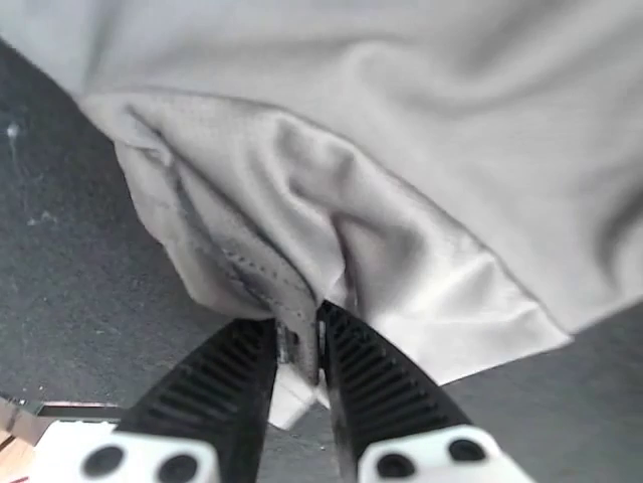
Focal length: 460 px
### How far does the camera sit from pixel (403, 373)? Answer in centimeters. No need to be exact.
10

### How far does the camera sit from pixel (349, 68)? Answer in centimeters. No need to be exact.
12

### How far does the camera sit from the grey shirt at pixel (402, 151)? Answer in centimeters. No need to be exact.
13

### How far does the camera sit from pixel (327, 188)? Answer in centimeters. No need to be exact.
14

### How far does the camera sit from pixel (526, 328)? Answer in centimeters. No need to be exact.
16

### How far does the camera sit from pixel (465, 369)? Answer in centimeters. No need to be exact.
18

